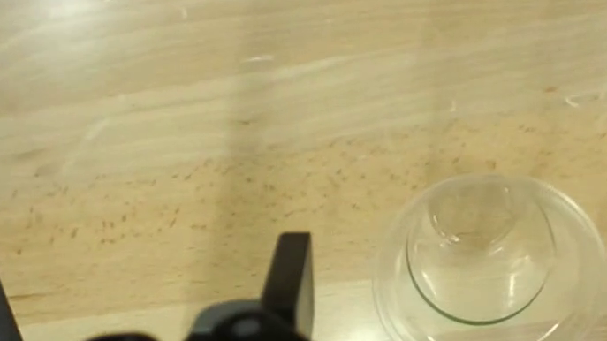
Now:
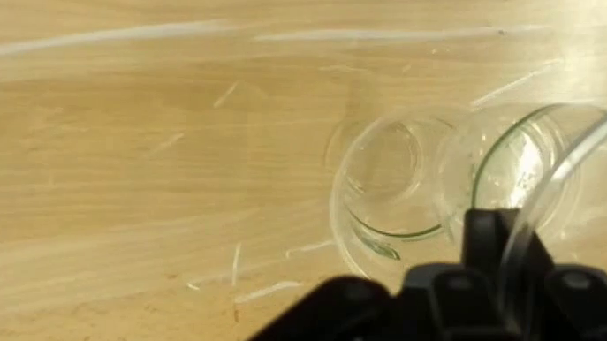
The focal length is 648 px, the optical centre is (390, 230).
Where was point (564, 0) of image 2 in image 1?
out of view
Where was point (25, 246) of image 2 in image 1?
[404, 52]
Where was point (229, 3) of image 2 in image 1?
out of view
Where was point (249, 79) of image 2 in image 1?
out of view
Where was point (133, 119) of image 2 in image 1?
out of view
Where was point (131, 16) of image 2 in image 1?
out of view
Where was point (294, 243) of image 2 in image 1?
out of view
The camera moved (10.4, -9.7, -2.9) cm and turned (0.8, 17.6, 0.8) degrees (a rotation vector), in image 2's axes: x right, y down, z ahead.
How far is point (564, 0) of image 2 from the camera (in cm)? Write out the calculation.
Same point in image 1: out of view, so can't triangulate
Depth by eye ≈ 38.7 cm
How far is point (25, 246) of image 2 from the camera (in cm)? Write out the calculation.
Same point in image 1: (404, 52)
Lens distortion: small
With the camera's turn undone = (404, 52) rotated by (-0.8, -17.6, -0.8) degrees = (198, 56)
Shift in y = 56 − 246 = -190 px
Pixels from centre = 56 − 230 = -174 px
Depth = (focal length × move down − pixels from centre × move ahead) / shift = (648 × (-9.7) − (-174) × (-2.9)) / (-190) = (-6285.6 − 504.6) / (-190) = -6790.2 / (-190) = 35.7 cm
